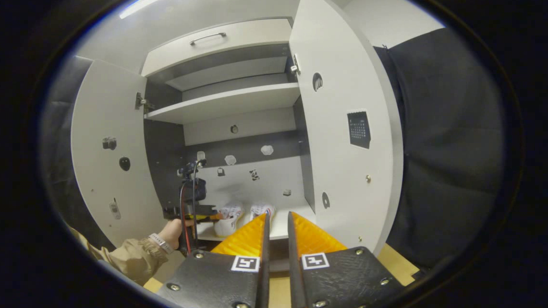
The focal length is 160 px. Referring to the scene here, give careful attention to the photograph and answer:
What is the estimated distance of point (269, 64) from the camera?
470mm

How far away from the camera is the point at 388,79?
0.092m

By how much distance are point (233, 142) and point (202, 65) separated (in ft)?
1.210

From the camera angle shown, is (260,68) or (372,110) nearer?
(372,110)

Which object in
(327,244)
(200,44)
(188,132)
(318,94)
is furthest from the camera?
(188,132)

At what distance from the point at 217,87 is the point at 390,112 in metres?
0.664

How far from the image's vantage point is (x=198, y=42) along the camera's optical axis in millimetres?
310

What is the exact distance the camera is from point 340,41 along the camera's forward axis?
0.118m

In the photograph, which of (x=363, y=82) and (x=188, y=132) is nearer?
(x=363, y=82)

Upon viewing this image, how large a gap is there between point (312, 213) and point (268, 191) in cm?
23.2

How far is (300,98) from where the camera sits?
1.435 ft

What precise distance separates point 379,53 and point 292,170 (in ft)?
3.590

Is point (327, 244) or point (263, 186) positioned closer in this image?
point (327, 244)

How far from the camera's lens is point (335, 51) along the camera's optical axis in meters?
0.138

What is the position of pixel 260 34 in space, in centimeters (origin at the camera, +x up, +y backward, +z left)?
(38.8, -31.4, 4.1)

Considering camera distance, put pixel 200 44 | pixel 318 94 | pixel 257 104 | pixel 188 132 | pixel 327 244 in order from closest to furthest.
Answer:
pixel 327 244 < pixel 318 94 < pixel 200 44 < pixel 257 104 < pixel 188 132

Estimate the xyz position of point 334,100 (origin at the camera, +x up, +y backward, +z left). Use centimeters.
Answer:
(8.3, -18.6, -8.1)

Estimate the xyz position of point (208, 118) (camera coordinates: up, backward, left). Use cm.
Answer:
(16.8, -58.8, 27.5)

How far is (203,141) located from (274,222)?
1.543ft

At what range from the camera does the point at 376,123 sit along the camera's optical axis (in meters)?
0.113

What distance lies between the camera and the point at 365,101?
121mm

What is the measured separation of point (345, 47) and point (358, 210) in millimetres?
218

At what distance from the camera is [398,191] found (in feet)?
0.337
